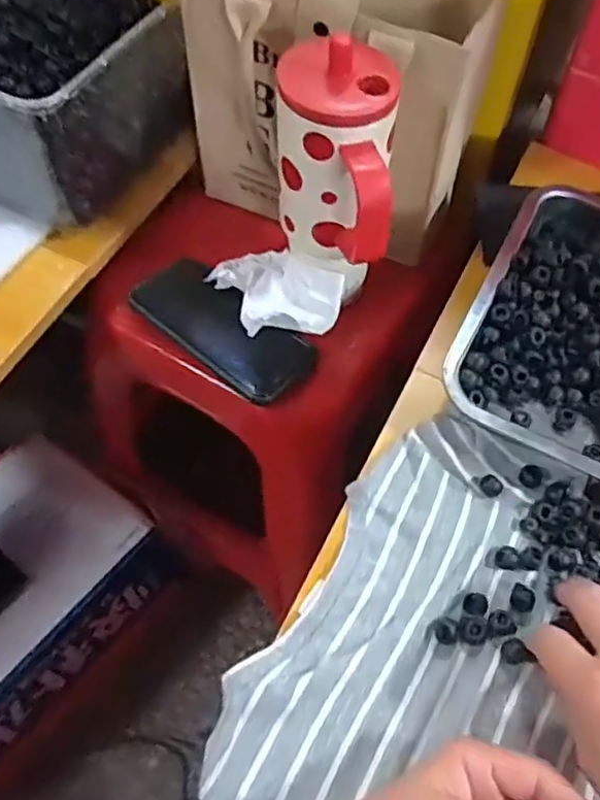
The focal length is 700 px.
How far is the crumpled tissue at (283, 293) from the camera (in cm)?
61.2
